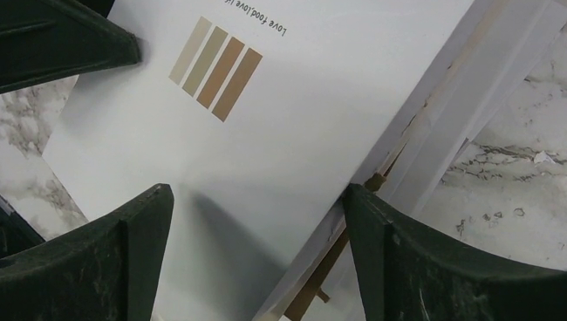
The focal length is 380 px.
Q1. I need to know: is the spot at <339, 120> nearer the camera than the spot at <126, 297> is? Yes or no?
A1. No.

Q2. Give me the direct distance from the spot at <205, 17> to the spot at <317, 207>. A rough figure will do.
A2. Measured in 3D, the distance from the spot at <205, 17> to the spot at <317, 207> is 93 mm.

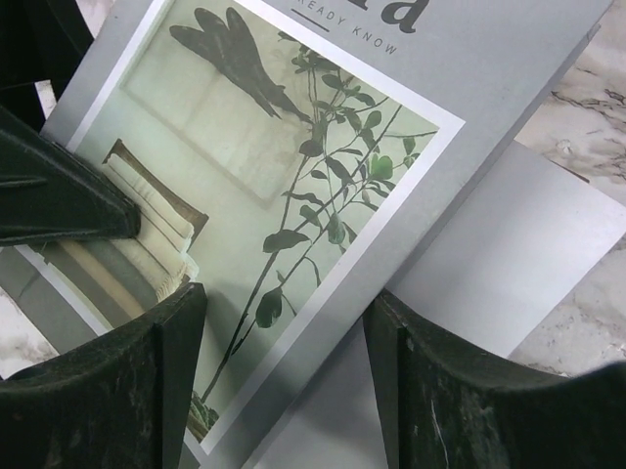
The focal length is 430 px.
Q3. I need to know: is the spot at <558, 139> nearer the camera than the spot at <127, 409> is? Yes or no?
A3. No.

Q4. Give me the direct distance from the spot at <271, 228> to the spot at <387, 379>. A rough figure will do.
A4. Measured in 3D, the distance from the spot at <271, 228> to the spot at <387, 379> is 61 mm.

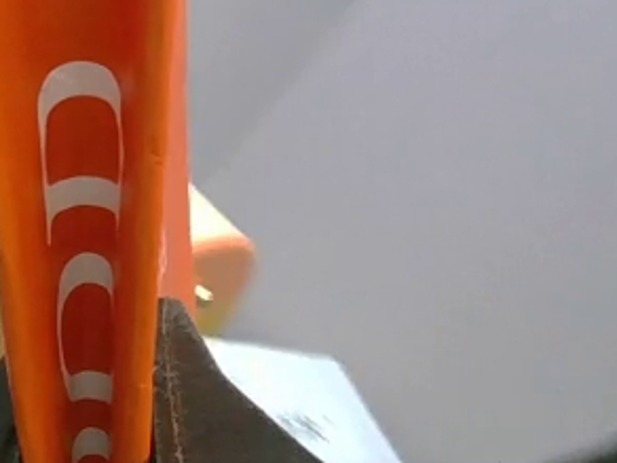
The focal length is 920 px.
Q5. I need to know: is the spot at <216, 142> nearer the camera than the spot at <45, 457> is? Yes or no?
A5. No.

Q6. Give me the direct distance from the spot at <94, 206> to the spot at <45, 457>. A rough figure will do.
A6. Measured in 3D, the distance from the spot at <94, 206> to the spot at <45, 457> is 24 mm.

